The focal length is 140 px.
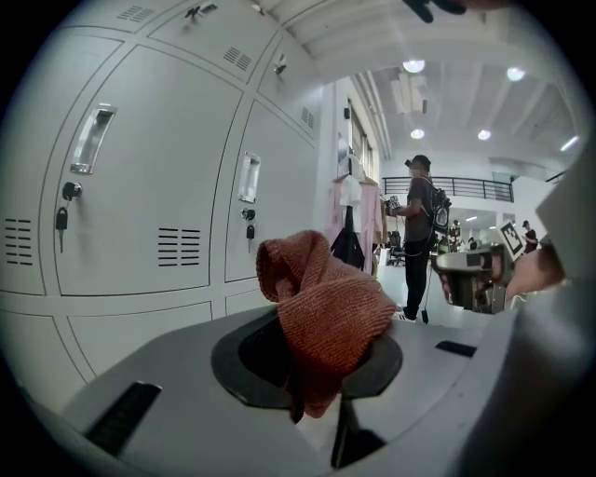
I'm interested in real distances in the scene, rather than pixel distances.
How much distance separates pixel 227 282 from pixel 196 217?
13.0cm

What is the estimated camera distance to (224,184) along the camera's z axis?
0.738 ft

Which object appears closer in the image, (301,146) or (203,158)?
(203,158)

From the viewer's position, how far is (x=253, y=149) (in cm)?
26.0

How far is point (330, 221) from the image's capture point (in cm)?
135.4

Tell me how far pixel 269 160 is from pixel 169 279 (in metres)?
0.302

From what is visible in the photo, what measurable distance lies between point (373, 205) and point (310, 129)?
1016 millimetres

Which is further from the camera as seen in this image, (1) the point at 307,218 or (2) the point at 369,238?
(2) the point at 369,238

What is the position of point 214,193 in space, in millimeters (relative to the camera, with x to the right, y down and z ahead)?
(-143, -75, 213)

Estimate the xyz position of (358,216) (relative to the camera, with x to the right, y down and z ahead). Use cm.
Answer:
(48.8, -17.1, 110.2)

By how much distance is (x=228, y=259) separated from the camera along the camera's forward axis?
0.243m

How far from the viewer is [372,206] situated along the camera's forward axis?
1186 mm

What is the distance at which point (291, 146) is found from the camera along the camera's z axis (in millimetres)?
346

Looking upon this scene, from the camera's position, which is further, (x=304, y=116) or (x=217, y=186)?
(x=304, y=116)

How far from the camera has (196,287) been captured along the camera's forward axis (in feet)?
0.643

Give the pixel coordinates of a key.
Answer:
[61, 218]

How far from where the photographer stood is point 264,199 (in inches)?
11.75

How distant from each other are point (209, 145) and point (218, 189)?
79 millimetres

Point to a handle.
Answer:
(90,140)
